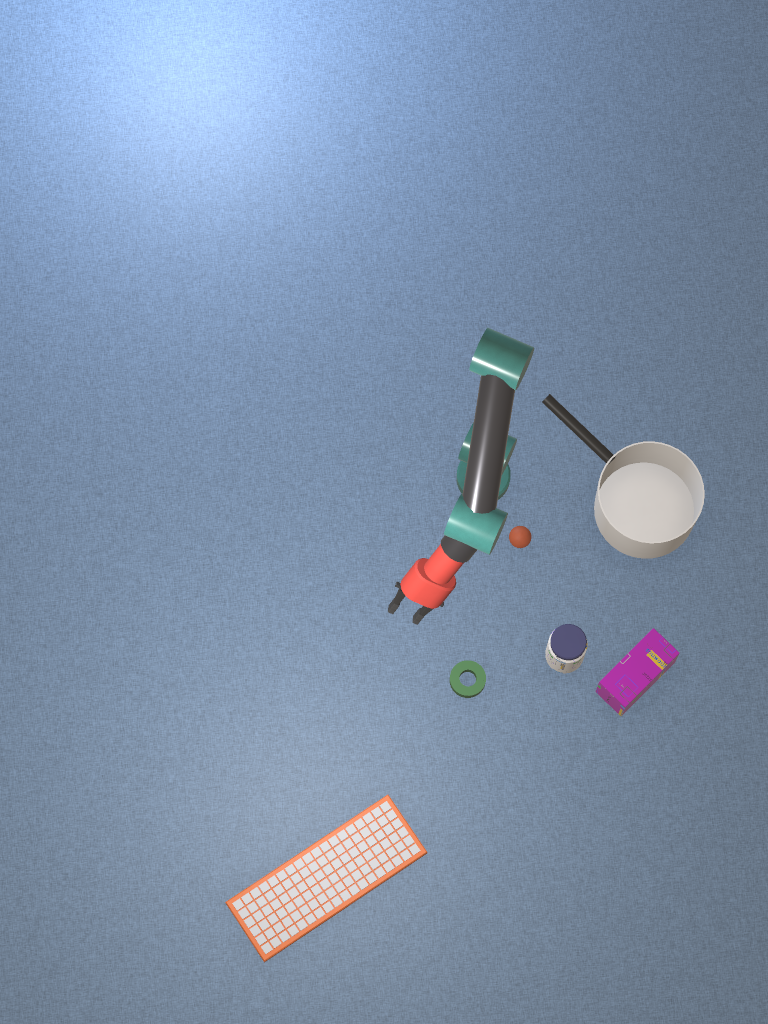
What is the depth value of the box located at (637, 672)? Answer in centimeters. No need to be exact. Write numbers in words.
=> four hundred eighty-six centimetres
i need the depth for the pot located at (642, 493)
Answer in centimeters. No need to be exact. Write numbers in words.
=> five hundred four centimetres
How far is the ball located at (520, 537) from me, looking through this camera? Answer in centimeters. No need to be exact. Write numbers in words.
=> four hundred ninety-seven centimetres
